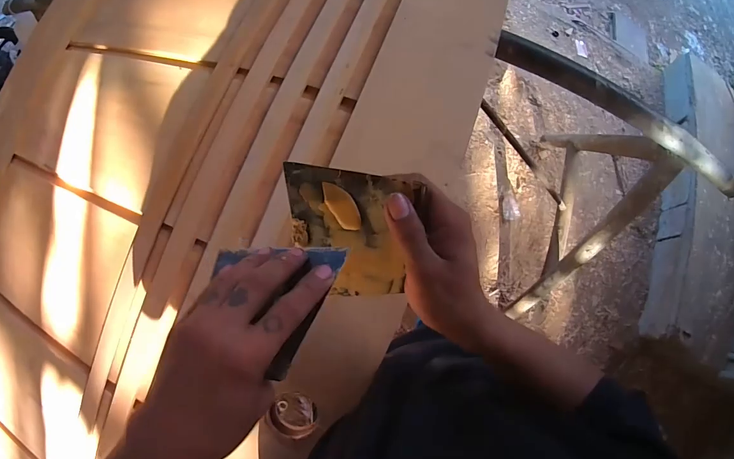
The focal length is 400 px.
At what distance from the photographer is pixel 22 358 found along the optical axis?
392 millimetres

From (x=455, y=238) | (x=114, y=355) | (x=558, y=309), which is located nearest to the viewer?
(x=455, y=238)

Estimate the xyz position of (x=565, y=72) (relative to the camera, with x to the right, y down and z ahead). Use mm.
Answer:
(303, -234, 497)

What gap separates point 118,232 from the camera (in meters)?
0.422

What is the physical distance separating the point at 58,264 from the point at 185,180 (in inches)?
9.09

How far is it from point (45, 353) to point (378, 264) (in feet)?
1.611

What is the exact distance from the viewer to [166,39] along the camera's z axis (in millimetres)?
471

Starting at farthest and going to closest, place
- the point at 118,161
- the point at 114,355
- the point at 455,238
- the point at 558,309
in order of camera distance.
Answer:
the point at 558,309
the point at 118,161
the point at 114,355
the point at 455,238

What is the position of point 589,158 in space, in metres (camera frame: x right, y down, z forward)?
(0.947, -0.312, 1.448)

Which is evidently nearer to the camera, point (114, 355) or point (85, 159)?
point (114, 355)

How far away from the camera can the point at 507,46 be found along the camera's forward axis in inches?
19.69

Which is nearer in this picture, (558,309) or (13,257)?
(13,257)

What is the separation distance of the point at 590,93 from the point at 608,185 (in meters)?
1.139

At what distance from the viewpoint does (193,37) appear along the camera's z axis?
1.543ft

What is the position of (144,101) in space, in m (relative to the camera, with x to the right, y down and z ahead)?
(-0.289, -0.182, 0.450)

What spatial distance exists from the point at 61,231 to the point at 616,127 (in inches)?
76.13

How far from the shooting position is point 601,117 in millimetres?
1459

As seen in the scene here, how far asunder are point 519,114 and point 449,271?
1.394 meters

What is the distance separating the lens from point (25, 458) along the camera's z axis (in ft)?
1.184

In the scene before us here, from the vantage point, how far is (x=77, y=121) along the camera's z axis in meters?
0.448

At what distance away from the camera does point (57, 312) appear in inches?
15.93

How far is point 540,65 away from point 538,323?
0.990 metres
